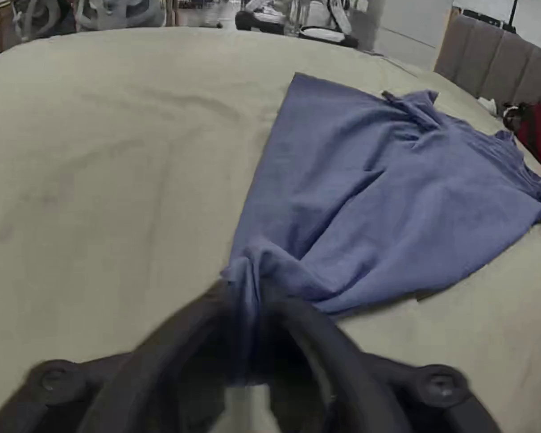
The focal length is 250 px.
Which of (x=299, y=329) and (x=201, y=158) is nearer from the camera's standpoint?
(x=299, y=329)

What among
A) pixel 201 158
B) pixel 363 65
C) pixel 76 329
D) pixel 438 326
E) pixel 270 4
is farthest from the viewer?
pixel 270 4

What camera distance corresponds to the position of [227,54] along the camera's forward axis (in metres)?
0.47

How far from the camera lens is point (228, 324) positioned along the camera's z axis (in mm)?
91

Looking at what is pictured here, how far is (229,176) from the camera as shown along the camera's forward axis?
0.663 feet

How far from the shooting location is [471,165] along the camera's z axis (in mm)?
272

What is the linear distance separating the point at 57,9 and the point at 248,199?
178.9 cm

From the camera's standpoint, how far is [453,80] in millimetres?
882

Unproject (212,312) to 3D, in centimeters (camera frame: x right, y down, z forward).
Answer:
(-2.0, 3.5, 8.6)

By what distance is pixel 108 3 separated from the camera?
27.81 inches

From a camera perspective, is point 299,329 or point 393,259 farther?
point 393,259

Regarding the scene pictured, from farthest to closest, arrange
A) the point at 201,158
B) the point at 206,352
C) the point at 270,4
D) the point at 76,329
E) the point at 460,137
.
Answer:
the point at 270,4 > the point at 460,137 > the point at 201,158 > the point at 76,329 > the point at 206,352

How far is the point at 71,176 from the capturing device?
0.16 meters

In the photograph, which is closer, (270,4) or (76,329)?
(76,329)

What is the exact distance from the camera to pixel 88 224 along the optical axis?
14.3 centimetres

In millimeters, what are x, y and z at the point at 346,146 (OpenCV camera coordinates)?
(81, -71, 252)

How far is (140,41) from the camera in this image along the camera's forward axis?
1.643 feet

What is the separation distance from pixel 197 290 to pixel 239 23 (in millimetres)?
3753

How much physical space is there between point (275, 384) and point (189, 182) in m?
0.15

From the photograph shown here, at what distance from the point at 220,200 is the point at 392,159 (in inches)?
7.37

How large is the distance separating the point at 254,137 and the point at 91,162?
16.0 centimetres

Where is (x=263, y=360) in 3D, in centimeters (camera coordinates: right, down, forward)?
(-0.2, 6.0, 9.5)

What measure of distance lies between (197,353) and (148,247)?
0.09m
